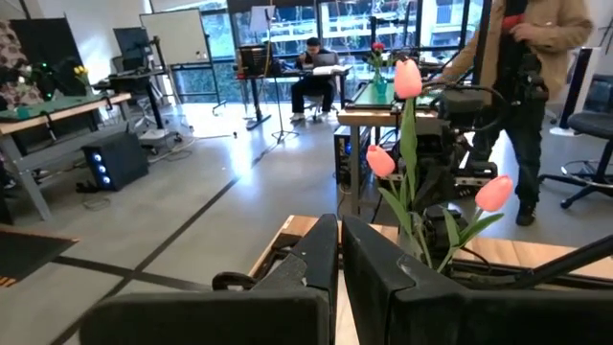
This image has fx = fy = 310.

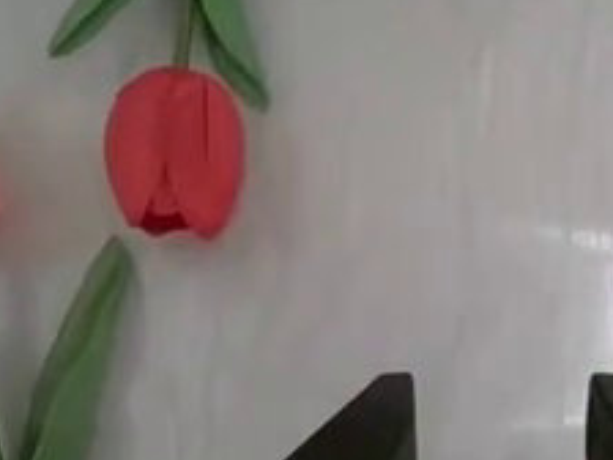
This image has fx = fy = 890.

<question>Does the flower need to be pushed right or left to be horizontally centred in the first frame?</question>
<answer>Left</answer>
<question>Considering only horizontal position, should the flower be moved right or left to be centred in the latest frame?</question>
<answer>Right</answer>
